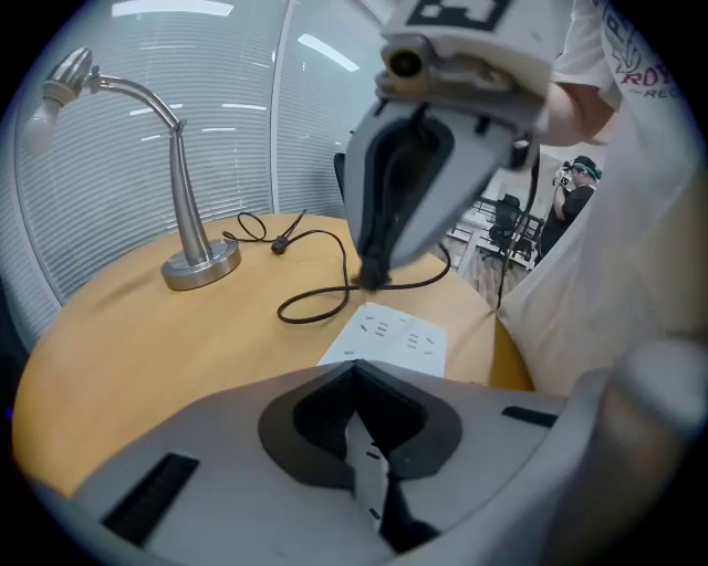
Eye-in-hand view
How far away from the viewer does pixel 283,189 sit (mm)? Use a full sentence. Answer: Pixel 283,189 is at a depth of 773 millimeters.
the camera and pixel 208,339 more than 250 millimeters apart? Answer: No.
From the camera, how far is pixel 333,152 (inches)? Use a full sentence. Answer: The camera is separated from pixel 333,152 by 35.4 inches.
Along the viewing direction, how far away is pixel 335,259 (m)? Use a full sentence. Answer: In this image, the depth of pixel 335,259 is roughly 0.312 meters.
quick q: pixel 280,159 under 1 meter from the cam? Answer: Yes.
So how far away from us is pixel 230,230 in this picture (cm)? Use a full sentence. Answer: Pixel 230,230 is at a depth of 42.7 centimeters.
